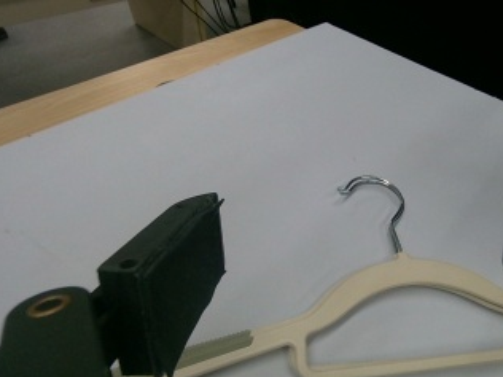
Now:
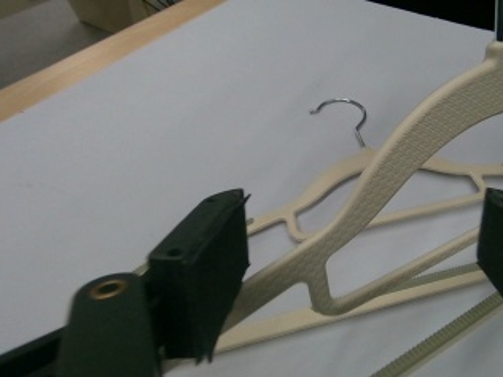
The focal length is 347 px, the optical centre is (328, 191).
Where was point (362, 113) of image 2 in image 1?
[399, 203]
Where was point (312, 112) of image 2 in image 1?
[342, 191]
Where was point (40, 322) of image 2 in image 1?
out of view
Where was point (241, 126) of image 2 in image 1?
[260, 196]
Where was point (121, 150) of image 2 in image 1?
[121, 203]
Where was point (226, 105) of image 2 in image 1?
[249, 166]
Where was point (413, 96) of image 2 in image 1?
[461, 191]
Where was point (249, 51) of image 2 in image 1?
[286, 104]
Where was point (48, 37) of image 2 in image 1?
[103, 34]
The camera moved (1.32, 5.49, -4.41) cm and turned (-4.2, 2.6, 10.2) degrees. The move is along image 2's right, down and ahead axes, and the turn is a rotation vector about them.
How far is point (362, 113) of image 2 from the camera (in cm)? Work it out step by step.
Match in image 1: (399, 203)
Lens distortion: small
With the camera's turn undone = (399, 203) rotated by (4.2, -2.6, -10.2) degrees = (382, 166)
Parallax in y = 166 - 113 = 53 px
Pixels from centre = 166 - 191 = -25 px
Depth = (focal length * move down - pixels from centre * move ahead) / parallax = (347 * 5.49 - (-25) * (-4.41)) / 53 = (1905.03 - 110.25) / 53 = 1794.78 / 53 = 33.9 cm
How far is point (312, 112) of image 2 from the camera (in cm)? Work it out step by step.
Match in image 1: (342, 191)
Lens distortion: small
With the camera's turn undone = (342, 191) rotated by (4.2, -2.6, -10.2) degrees = (324, 165)
Parallax in y = 165 - 112 = 53 px
Pixels from centre = 165 - 191 = -26 px
Depth = (focal length * move down - pixels from centre * move ahead) / parallax = (347 * 5.49 - (-26) * (-4.41)) / 53 = (1905.03 - 114.66) / 53 = 1790.37 / 53 = 33.8 cm
